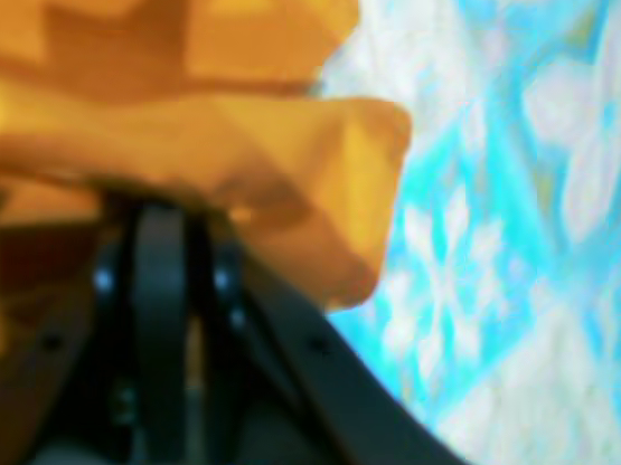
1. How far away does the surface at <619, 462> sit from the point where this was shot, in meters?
0.299 meters from the camera.
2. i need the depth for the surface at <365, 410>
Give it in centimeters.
Somewhere near 7.3 centimeters.
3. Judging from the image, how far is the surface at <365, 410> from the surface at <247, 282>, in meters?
Around 0.033 meters.
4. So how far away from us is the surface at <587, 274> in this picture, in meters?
Somewhere near 0.271 meters.
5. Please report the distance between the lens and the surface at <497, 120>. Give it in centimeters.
Somewhere near 23.6 centimeters.
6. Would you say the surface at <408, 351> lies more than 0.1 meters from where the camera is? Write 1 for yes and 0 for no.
1
